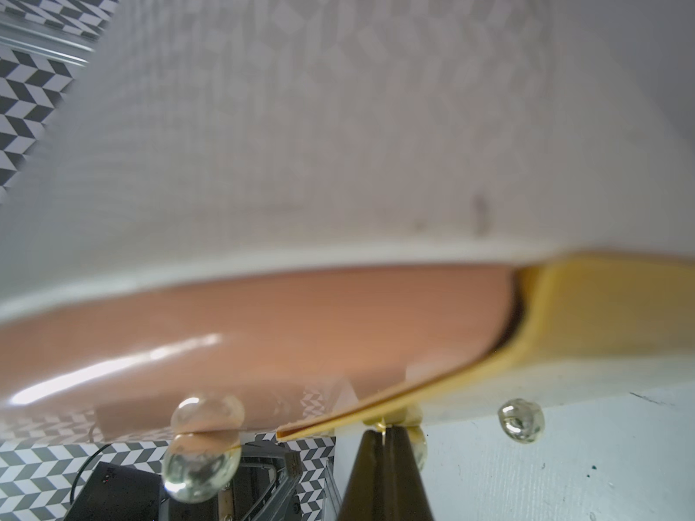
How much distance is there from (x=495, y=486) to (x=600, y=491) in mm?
82

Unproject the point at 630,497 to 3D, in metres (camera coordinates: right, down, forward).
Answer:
(0.147, 0.115, 0.141)

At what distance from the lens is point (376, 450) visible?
0.077 m

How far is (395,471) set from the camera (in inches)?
2.71

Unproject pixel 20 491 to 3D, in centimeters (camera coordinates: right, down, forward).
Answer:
(-54.5, 35.9, 49.8)

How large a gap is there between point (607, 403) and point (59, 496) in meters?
0.805

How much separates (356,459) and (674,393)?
16.3 cm

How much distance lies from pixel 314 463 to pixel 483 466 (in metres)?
0.563

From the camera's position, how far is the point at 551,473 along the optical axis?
0.179m

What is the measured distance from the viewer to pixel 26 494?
50.1 centimetres

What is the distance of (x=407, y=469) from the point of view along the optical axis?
0.070 m

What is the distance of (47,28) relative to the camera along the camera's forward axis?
427mm

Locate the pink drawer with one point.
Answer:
(243,333)

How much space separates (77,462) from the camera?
0.527m

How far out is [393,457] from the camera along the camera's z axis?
0.241 feet
